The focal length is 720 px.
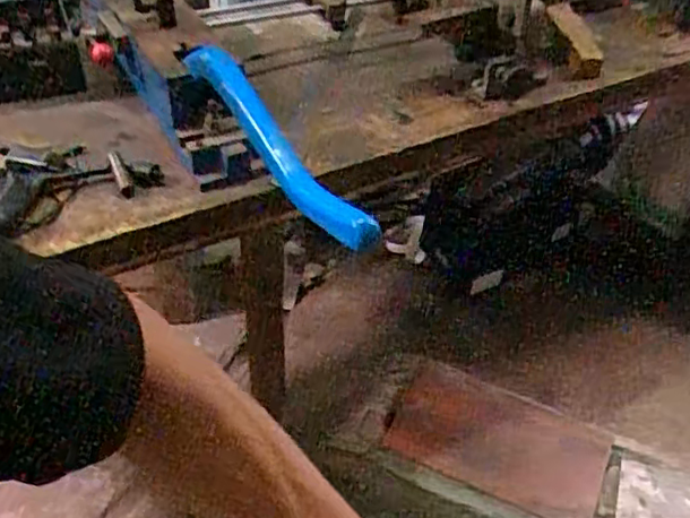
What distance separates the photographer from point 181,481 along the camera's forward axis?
1427 mm

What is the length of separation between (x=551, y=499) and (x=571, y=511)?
0.041m

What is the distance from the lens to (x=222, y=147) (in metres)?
0.945

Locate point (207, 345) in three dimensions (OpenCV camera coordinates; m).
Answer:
(-0.251, 0.158, 1.313)

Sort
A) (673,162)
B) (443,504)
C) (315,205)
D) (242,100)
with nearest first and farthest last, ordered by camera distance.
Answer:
(315,205) → (242,100) → (443,504) → (673,162)

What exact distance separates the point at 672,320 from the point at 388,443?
0.922 meters

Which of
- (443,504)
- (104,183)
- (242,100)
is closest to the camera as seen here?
(242,100)

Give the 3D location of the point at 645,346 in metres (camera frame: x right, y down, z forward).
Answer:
(0.802, 0.234, 1.918)

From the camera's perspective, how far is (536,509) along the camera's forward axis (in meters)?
1.344

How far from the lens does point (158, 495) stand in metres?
1.429

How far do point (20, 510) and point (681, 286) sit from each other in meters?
1.639

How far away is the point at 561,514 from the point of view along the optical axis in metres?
1.332

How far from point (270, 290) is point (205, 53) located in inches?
22.40

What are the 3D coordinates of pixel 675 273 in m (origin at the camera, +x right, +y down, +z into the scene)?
(0.867, 0.037, 1.882)

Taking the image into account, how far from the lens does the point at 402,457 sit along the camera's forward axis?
1.437 metres

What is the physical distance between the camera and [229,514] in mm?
1397

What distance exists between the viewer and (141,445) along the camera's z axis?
4.725ft

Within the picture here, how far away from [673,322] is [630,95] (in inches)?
31.01

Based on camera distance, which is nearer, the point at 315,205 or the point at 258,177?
the point at 315,205

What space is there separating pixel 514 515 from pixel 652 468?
0.976 ft

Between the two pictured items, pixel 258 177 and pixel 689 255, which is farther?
pixel 689 255

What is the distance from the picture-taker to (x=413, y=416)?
4.969 ft
